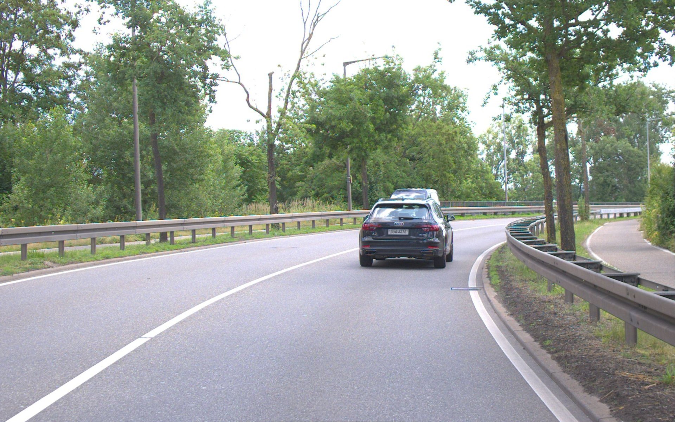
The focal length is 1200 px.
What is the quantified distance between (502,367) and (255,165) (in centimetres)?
5384

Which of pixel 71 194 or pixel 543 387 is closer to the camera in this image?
pixel 543 387

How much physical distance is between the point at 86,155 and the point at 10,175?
21.4ft

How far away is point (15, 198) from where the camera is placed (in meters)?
47.9

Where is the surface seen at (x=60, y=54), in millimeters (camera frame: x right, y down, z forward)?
(-13498, -7432, 59262)

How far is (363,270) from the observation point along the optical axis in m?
23.8

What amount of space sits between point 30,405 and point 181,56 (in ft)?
80.0

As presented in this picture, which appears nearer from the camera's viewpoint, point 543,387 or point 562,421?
point 562,421

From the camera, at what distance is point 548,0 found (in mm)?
19594

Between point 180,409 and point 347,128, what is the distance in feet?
154

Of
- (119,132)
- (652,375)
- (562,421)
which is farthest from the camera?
(119,132)

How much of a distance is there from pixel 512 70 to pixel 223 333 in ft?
72.7

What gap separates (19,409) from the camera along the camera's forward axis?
8.23 metres

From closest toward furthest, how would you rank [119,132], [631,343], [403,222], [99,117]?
[631,343]
[403,222]
[119,132]
[99,117]

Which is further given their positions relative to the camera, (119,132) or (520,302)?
(119,132)

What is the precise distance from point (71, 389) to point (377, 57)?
162 feet

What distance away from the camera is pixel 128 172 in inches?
1884

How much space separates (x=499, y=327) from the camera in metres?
13.6

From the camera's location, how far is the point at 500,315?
15.1m

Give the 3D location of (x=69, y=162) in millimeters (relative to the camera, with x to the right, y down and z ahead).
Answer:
(-9444, -1555, 42761)

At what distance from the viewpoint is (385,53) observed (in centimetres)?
5583

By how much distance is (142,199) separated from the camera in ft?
153

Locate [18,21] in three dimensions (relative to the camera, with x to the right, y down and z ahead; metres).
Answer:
(-15.15, -8.77, 57.54)
